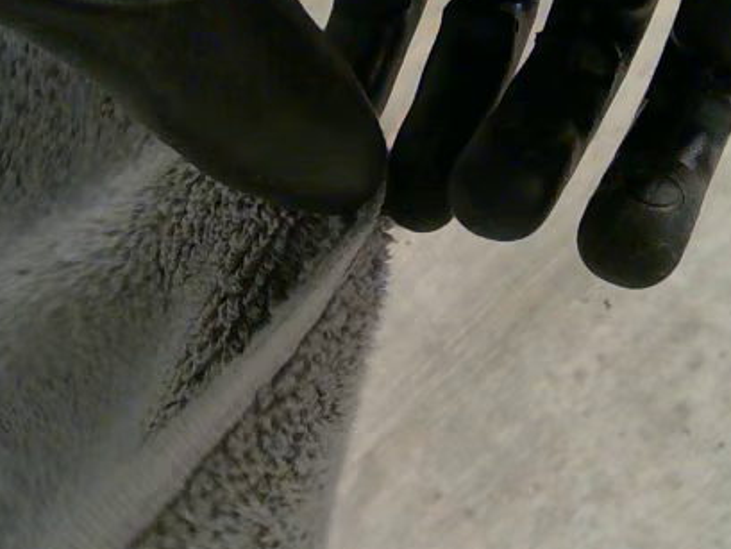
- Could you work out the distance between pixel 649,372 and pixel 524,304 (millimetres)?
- Roughly 147 mm.
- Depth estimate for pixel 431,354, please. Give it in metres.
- Roughly 0.791 m.
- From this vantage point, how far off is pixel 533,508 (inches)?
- Roughly 28.0 in.
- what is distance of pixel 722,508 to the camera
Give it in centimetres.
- Roughly 63.6 cm.
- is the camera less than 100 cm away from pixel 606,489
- Yes.
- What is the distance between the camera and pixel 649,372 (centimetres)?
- Roughly 68.9 cm.
